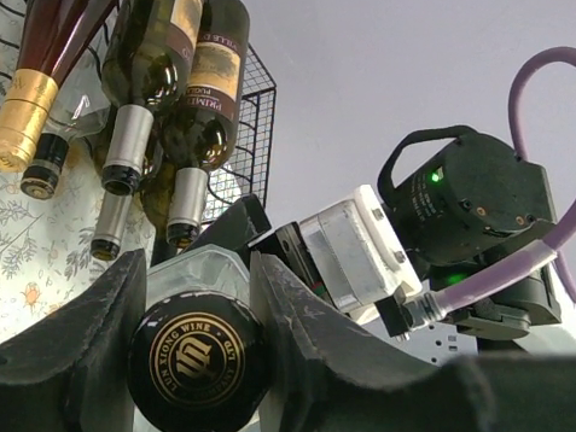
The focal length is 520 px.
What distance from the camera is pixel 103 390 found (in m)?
0.077

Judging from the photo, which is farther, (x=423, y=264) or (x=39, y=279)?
(x=39, y=279)

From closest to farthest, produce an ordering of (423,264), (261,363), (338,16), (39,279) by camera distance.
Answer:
(261,363)
(423,264)
(39,279)
(338,16)

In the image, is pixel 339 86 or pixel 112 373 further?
pixel 339 86

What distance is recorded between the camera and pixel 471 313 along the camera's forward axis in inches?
13.16

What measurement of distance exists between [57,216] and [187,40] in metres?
0.221

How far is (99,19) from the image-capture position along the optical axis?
0.365 meters

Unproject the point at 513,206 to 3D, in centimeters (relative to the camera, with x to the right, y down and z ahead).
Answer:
(11.1, -0.5, 27.6)

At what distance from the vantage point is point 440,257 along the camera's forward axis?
0.299m

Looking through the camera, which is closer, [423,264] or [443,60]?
[423,264]

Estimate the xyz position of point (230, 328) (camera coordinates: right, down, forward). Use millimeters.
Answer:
(-12, 23, 105)

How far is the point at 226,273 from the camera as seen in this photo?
10.92 inches

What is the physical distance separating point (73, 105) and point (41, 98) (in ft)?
0.448

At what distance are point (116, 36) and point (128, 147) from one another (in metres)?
0.110

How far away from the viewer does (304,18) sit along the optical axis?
752 mm

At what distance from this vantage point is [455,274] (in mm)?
318

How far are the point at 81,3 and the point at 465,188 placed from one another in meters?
0.280

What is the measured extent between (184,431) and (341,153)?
766 mm

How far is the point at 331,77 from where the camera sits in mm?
788

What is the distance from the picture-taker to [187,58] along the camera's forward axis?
0.431 meters

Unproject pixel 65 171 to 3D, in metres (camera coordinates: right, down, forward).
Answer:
(-0.232, -0.046, 0.515)

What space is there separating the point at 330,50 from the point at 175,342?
72.3 cm

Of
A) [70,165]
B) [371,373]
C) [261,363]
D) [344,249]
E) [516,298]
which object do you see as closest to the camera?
[371,373]
